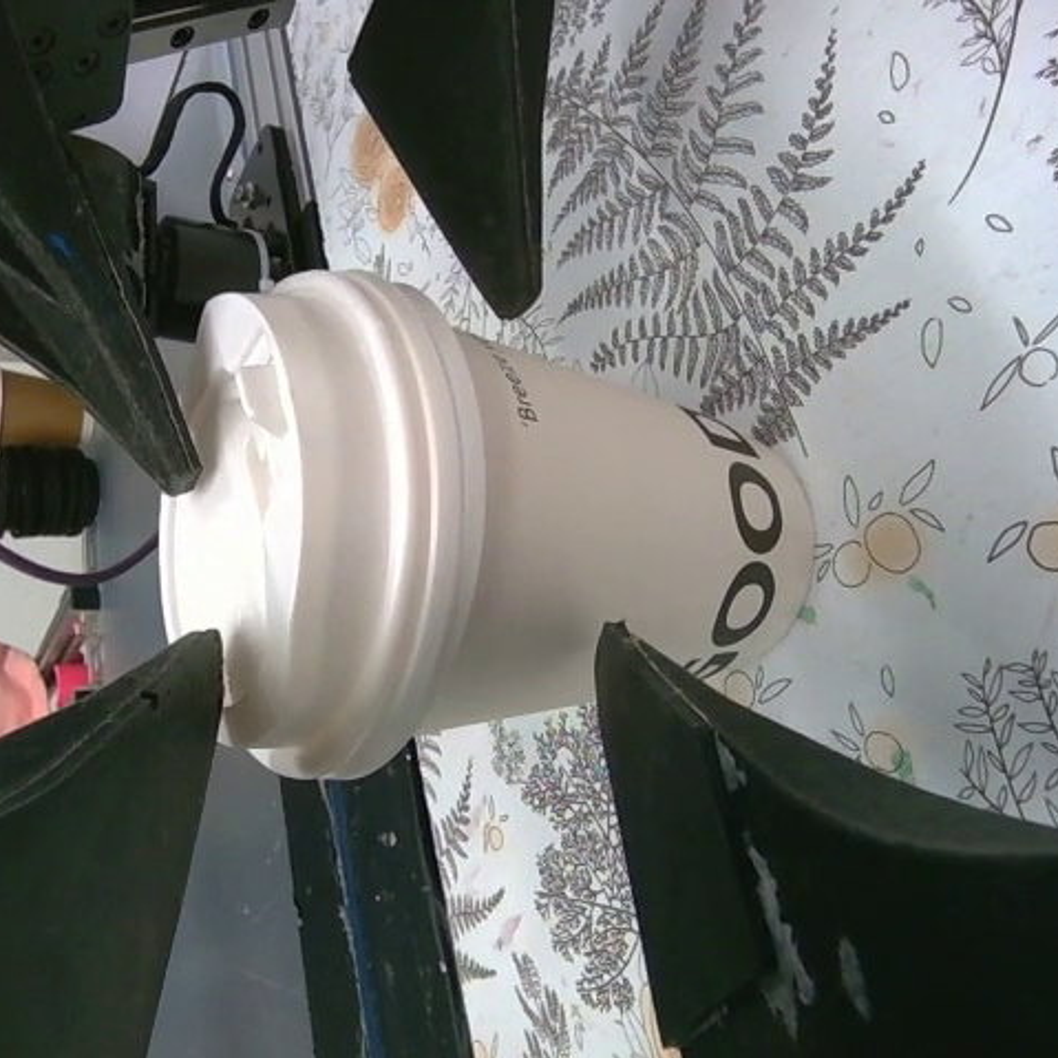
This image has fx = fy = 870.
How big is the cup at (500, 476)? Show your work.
Actual size ≈ 11.8 cm
Edge pixels: (162, 572), (706, 418)
Size in pixels = sqrt((706 - 162)^2 + (572 - 418)^2) = 565 px
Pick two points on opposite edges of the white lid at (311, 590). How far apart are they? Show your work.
Actual size ≈ 8.2 cm
Edge pixels: (288, 773), (352, 278)
Size in pixels = sqrt((352 - 288)^2 + (773 - 278)^2) = 499 px
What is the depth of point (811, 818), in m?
0.072
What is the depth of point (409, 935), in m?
0.331
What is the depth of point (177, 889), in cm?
12.2
